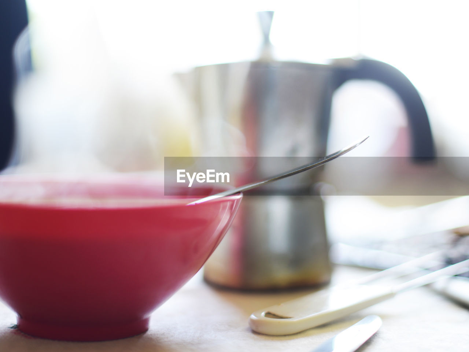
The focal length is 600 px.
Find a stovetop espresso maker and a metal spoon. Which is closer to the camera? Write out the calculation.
Stovetop espresso maker: at (282, 132), depth ≈ 42.5 cm
Metal spoon: at (281, 175), depth ≈ 32.4 cm
Comparison: 32.4 < 42.5
Closer to the camera: metal spoon
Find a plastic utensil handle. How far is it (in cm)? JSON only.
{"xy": [316, 308], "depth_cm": 35.0}
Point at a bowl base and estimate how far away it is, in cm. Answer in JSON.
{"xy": [82, 330], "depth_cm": 31.6}
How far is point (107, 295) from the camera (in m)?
0.298
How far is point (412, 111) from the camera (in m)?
0.453
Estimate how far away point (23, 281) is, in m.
0.295
